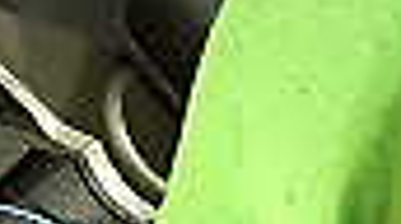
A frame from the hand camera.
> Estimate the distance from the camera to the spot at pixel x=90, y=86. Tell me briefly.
The depth of the spot at pixel x=90, y=86 is 26.2 cm.
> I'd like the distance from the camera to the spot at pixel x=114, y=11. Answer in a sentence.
From the lens, the spot at pixel x=114, y=11 is about 32.8 cm away.
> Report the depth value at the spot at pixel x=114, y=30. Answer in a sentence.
Measured from the camera, the spot at pixel x=114, y=30 is 33.3 cm away.
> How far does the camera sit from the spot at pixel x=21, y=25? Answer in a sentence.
The spot at pixel x=21, y=25 has a depth from the camera of 26.5 cm.
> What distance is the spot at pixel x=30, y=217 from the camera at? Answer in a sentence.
Relative to the camera, the spot at pixel x=30, y=217 sits at a depth of 30.7 cm.
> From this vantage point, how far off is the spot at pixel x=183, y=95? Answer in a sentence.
The distance from the camera to the spot at pixel x=183, y=95 is 27.6 cm.
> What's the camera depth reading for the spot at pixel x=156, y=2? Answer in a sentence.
The camera is separated from the spot at pixel x=156, y=2 by 28.7 cm.
